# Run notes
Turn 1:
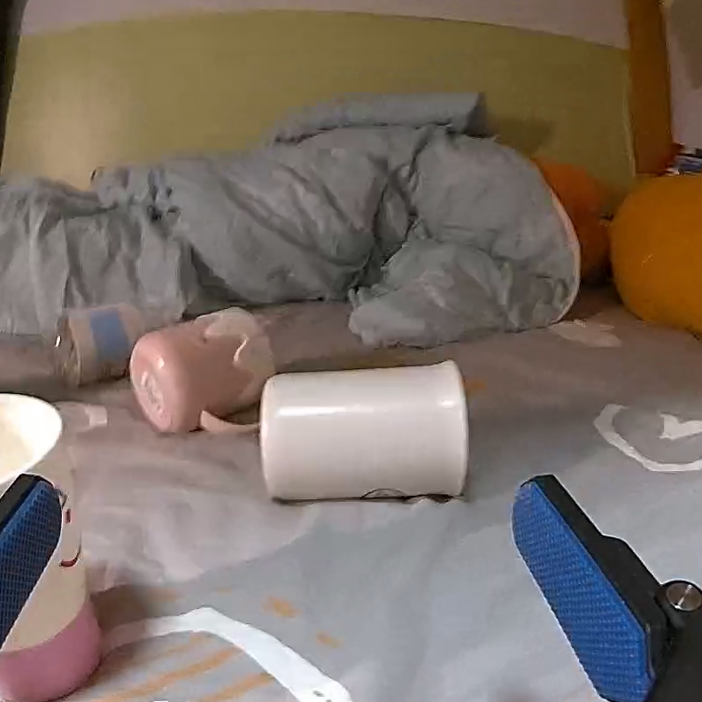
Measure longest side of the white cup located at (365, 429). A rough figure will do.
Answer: 11 centimetres
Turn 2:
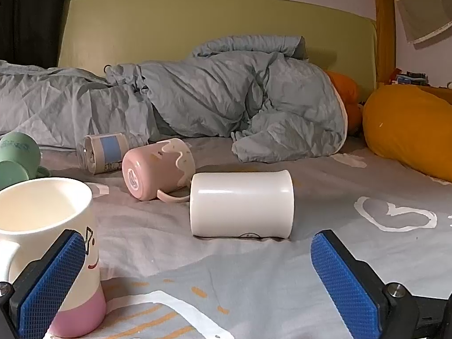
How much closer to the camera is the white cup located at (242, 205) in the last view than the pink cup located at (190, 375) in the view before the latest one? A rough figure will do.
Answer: 11 centimetres
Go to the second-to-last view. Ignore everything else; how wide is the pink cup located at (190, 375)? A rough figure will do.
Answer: 12 centimetres
